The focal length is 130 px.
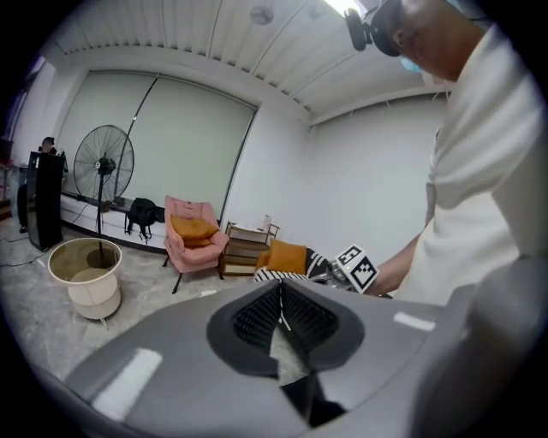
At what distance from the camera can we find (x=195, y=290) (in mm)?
1165

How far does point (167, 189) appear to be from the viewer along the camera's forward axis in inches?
60.91

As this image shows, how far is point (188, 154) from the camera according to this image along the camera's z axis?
1.58 metres

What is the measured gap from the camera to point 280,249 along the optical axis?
1.49m

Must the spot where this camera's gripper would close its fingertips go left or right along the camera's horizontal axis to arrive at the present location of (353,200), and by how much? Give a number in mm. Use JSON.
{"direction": "right", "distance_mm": 909}

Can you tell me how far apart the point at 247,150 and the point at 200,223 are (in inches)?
48.77

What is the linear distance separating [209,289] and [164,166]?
5.850ft

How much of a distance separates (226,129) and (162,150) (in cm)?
101.8

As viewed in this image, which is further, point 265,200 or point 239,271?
point 265,200

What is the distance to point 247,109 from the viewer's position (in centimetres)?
178.6

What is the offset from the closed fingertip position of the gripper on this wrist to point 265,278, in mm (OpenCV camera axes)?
(-110, 596, 1166)

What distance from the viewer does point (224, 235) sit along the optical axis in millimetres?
1450

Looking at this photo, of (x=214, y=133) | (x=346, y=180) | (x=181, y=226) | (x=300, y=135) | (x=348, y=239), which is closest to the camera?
(x=181, y=226)

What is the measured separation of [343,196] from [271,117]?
1691 millimetres

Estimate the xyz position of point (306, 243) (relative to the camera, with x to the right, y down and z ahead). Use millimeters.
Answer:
(471, 390, 1834)

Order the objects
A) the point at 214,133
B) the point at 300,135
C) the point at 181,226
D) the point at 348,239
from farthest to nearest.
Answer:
the point at 300,135
the point at 214,133
the point at 348,239
the point at 181,226

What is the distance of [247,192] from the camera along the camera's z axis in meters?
1.89

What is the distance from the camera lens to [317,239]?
169.5 centimetres

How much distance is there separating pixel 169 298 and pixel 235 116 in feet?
8.48

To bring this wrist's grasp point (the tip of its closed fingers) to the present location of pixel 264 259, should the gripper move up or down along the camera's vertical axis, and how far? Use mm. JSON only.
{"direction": "down", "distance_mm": 443}

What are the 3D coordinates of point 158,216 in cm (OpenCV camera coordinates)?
(-171.1, -1.1, 153.2)

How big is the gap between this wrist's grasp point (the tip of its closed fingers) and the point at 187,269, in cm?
141.7

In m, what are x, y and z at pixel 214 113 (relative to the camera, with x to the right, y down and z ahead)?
(-0.938, -1.617, 1.586)

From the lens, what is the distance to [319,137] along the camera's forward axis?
2001 millimetres

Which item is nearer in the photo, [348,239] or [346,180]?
[348,239]

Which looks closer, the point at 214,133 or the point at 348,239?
the point at 348,239

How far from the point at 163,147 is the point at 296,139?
84.38 inches
